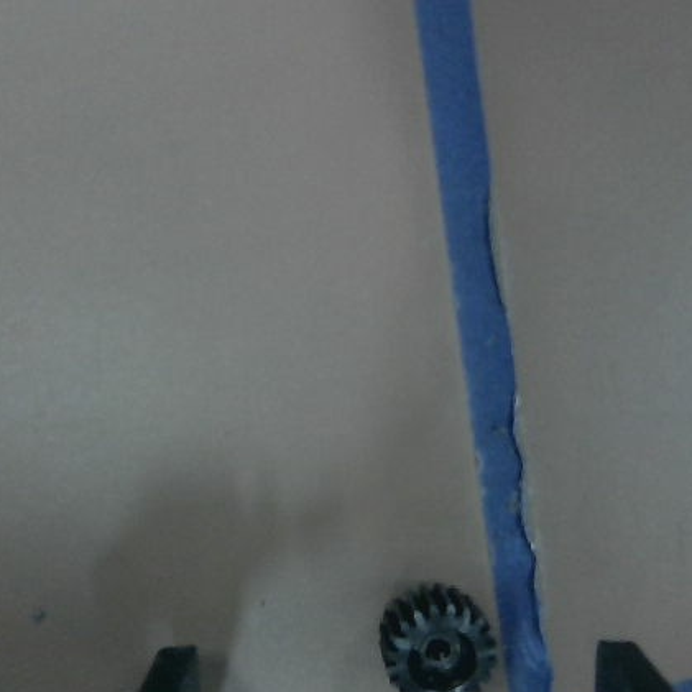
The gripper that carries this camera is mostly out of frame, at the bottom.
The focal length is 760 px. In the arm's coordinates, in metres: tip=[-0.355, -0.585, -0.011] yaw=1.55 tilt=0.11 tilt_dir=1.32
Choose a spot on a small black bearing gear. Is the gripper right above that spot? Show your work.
Small black bearing gear: pixel (439, 646)
Spot straight below the gripper: (393, 670)
Offset right in the image ≈ 0.008 m
Offset up in the image ≈ 0.009 m
Image right, in the arm's axes = (cos(yaw), sin(yaw)) = (cos(1.55), sin(1.55)) = (0.021, 1.000)
Image up, in the arm's axes = (-sin(yaw), cos(yaw)) = (-1.000, 0.021)
Move = offset right × image right + offset up × image up = 0.008 × (0.021, 1.000) + 0.009 × (-1.000, 0.021) = (-0.009, 0.008) m
Goal = tip + move = (-0.355, -0.585) + (-0.009, 0.008) = (-0.364, -0.577) m
Distance to move = √((-0.009)² + 0.008²) = 0.012 m
Lined up (within 0.02 m)? 0.012 < 0.02, so yes
